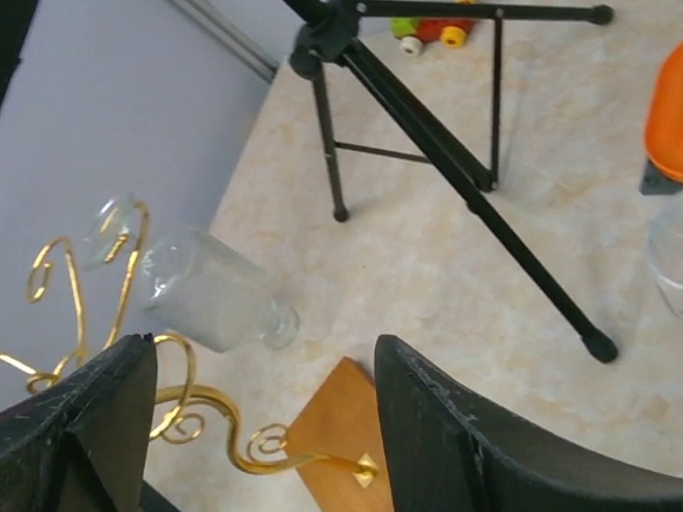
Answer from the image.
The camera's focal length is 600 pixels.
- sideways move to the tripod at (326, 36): right by 4.0 cm
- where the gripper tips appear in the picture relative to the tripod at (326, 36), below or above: below
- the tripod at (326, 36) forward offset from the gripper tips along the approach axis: 31.4 cm
